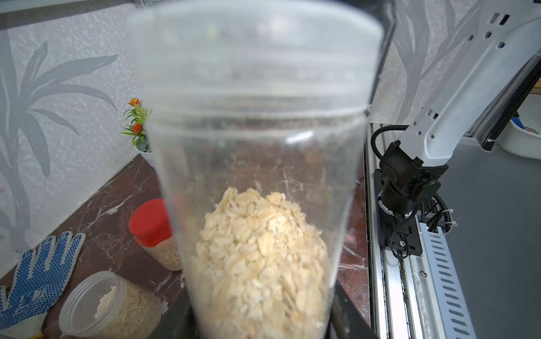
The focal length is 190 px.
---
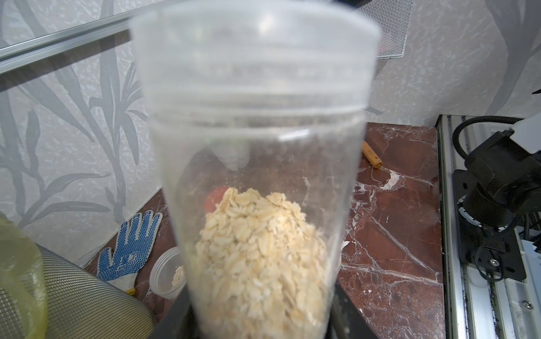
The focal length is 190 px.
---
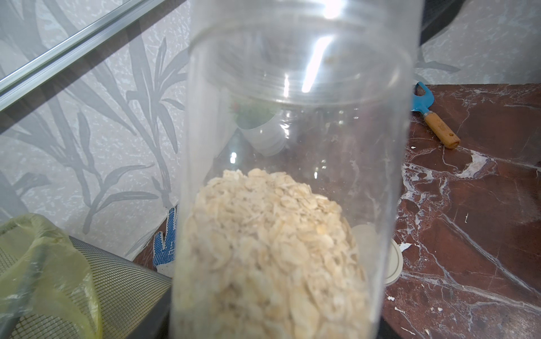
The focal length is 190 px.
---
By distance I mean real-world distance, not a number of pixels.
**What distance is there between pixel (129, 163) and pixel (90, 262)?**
13.2 inches.

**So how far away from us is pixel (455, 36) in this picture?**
17.1 inches.

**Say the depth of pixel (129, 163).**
19.7 inches.

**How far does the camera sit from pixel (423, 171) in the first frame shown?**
12.0 inches.

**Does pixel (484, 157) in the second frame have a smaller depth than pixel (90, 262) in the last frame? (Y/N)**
N.

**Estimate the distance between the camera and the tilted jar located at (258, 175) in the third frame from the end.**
2.5 inches.

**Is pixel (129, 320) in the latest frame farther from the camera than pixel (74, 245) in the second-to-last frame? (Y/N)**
N.

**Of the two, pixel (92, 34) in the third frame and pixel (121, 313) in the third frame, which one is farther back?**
Pixel (92, 34) in the third frame.

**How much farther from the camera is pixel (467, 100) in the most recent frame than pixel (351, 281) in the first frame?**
3.0 inches.

